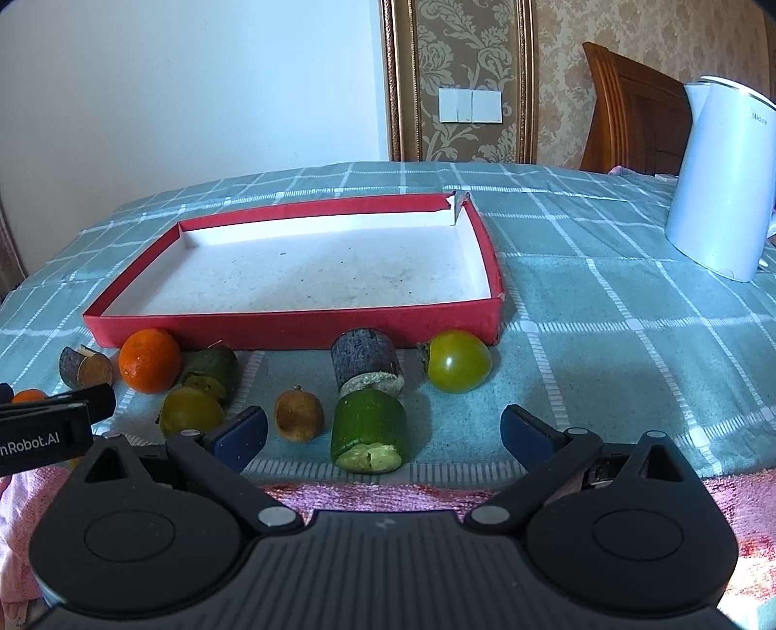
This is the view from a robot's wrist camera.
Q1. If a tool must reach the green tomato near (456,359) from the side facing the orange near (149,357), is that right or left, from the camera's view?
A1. Left

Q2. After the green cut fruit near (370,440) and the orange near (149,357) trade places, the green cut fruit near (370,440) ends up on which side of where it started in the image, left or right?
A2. Left

